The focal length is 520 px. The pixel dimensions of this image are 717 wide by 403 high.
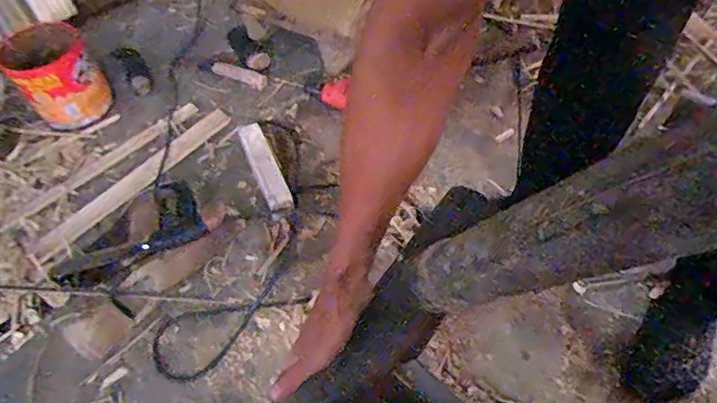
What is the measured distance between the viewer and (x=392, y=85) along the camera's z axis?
3.251ft

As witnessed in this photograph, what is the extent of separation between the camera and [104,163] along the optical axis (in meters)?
0.967

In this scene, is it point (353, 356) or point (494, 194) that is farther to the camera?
point (494, 194)

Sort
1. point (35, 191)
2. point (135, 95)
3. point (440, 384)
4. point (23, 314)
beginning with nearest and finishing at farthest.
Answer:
point (440, 384)
point (23, 314)
point (35, 191)
point (135, 95)

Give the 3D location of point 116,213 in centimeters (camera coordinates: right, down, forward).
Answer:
(-42.2, 2.1, 90.0)

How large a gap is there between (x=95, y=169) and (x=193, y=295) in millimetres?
348

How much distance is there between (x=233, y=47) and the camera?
3.625ft

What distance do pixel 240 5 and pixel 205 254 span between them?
0.534 metres

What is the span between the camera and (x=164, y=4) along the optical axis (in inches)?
47.74

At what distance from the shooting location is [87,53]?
0.984 metres

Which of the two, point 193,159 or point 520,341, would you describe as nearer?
point 520,341

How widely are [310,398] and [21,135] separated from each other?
2.433 feet

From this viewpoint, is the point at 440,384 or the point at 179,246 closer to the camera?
the point at 440,384

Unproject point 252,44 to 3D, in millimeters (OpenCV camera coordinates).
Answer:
(-222, -330, 1087)

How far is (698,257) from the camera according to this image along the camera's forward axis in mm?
739

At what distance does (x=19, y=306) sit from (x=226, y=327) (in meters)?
0.336

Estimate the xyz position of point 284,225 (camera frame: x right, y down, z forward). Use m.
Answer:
(-0.126, 0.041, 0.877)

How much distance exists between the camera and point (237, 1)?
3.474ft

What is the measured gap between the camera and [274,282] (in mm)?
824

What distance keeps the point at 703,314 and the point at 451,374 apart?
13.98 inches

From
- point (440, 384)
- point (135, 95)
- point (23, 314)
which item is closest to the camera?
point (440, 384)

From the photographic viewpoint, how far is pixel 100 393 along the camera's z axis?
73.5 centimetres

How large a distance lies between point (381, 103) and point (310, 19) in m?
0.236
